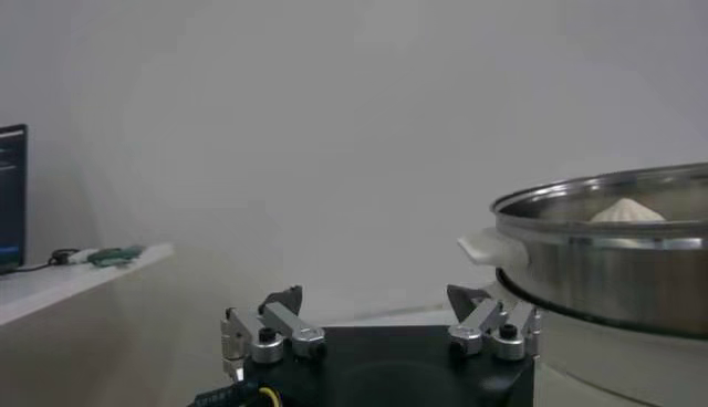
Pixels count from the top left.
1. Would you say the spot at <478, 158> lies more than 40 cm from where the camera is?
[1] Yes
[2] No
1
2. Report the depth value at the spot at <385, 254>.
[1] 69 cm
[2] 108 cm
1
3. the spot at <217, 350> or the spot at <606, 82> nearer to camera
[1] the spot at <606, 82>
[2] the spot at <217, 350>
1
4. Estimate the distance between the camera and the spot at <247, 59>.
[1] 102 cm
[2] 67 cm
2
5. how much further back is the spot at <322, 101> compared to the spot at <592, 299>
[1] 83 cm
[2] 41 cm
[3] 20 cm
2
